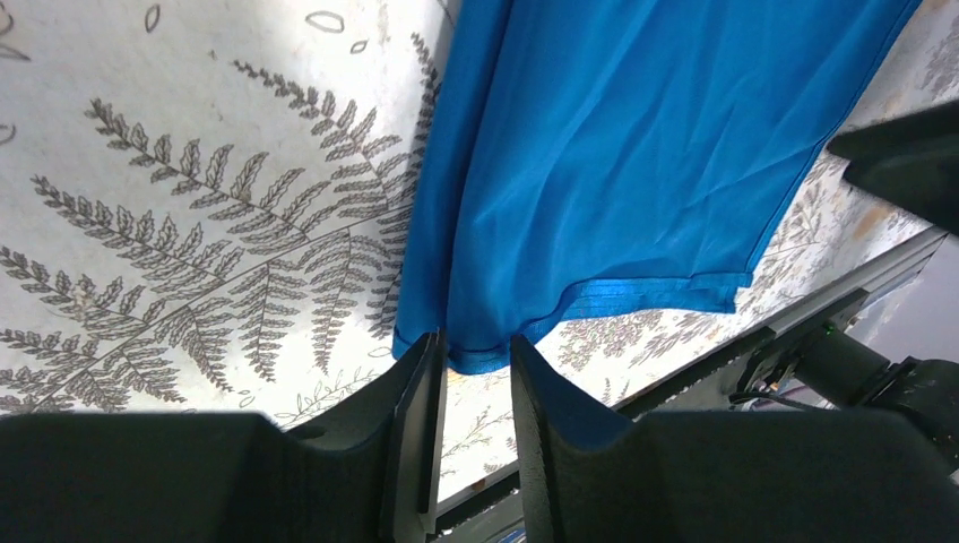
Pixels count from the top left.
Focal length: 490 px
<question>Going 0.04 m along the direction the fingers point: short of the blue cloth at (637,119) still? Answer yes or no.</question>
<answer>yes</answer>
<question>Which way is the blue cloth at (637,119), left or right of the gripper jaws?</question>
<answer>right</answer>
